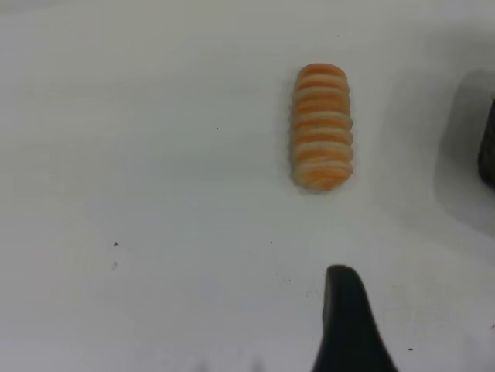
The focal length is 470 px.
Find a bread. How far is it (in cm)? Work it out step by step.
Pixel: (322, 139)
Edge pixels: (322, 63), (322, 190)
Span in the image = 190 - 63 = 127 px
Actual span: about 14.3 cm
Depth = focal length * actual span / span in the image = 470 * 14.3 / 127 = 52.9 cm
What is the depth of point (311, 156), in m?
0.480
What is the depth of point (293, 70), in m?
0.561
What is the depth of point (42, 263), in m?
0.459
